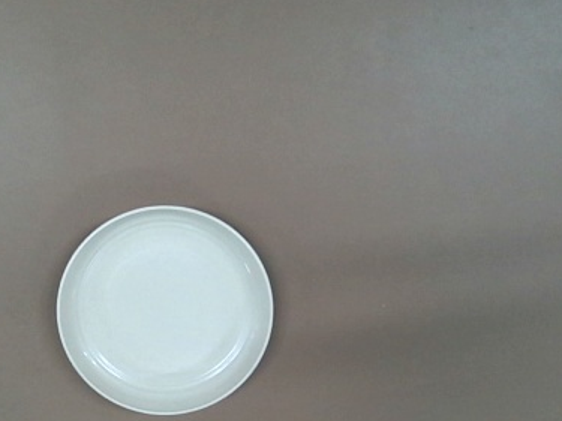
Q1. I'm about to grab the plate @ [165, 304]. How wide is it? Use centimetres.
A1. Approx. 19.7 centimetres

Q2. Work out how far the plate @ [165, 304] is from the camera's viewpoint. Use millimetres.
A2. Approx. 553 millimetres

